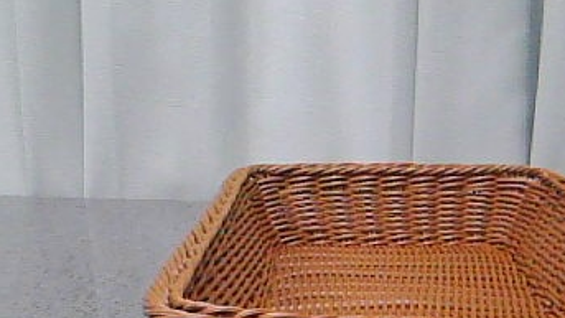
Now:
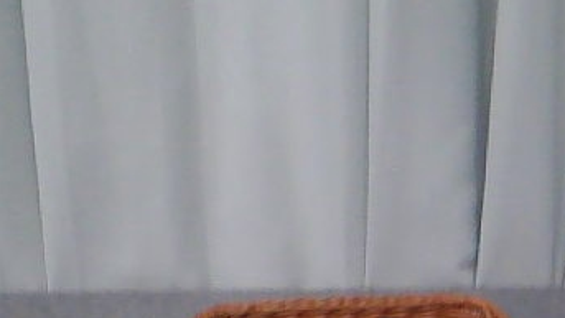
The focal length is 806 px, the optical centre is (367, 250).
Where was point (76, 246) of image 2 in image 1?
[117, 148]
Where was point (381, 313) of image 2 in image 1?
[431, 176]
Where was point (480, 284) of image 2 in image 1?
hidden
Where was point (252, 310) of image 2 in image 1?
[296, 168]
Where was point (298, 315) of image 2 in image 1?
[344, 175]
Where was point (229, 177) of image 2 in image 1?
[275, 78]
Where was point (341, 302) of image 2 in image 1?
[390, 166]
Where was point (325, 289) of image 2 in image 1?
hidden
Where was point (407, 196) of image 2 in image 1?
[456, 103]
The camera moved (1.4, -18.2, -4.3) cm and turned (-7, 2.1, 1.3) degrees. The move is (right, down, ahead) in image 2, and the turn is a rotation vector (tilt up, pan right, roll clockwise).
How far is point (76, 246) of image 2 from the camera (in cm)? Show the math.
Same point in image 1: (117, 148)
Lens distortion: small
With the camera's turn undone = (117, 148) rotated by (7, -2.1, -1.3) degrees = (74, 50)
Shift in y = 50 - 246 = -196 px
Pixels from centre = 50 - 250 = -200 px
Depth = (focal length * move down - pixels from centre * move ahead) / shift = (806 * (-18.2) - (-200) * (-4.3)) / (-196) = (-14669.2 - 860) / (-196) = -15529.2 / (-196) = 79.2 cm
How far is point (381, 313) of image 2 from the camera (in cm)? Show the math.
Same point in image 1: (431, 176)
Lens distortion: small
With the camera's turn undone = (431, 176) rotated by (7, -2.1, -1.3) degrees = (399, 74)
Shift in y = 74 - 313 = -239 px
Pixels from centre = 74 - 250 = -176 px
Depth = (focal length * move down - pixels from centre * move ahead) / shift = (806 * (-18.2) - (-176) * (-4.3)) / (-239) = (-14669.2 - 756.8) / (-239) = -15426 / (-239) = 64.5 cm
